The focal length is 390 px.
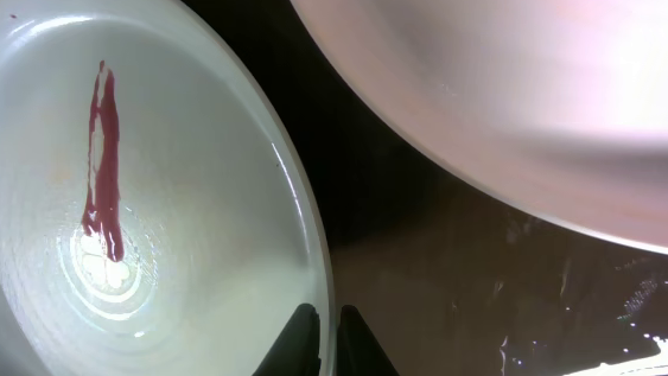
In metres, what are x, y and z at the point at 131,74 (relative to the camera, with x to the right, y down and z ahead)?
(-0.064, -0.036, 0.119)

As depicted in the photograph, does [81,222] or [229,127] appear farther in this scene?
[81,222]

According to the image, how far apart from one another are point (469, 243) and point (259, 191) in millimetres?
61

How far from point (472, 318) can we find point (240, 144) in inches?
3.27

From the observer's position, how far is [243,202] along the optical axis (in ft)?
0.380

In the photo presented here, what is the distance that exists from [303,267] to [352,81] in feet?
0.192

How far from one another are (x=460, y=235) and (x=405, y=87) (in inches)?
1.74

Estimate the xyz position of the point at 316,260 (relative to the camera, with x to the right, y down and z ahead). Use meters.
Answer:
(-0.005, 0.021, 0.113)

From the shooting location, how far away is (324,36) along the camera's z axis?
0.082 m

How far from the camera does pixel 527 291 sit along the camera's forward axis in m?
0.102

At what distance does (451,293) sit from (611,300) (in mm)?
38

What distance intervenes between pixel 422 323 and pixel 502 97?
2.63 inches

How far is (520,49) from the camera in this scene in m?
0.087

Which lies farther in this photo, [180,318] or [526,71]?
[180,318]

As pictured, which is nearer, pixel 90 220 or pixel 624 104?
pixel 624 104

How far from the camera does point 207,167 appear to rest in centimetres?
11.7

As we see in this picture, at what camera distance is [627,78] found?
0.082 m

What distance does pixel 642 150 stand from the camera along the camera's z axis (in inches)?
3.26

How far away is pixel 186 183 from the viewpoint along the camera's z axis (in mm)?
120

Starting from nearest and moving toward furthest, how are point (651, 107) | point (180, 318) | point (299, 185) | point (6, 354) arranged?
point (651, 107)
point (299, 185)
point (180, 318)
point (6, 354)

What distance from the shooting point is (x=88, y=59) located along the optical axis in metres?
0.123

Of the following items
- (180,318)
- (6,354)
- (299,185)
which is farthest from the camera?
(6,354)

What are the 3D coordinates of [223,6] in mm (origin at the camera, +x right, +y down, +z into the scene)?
(-32, -52, 109)
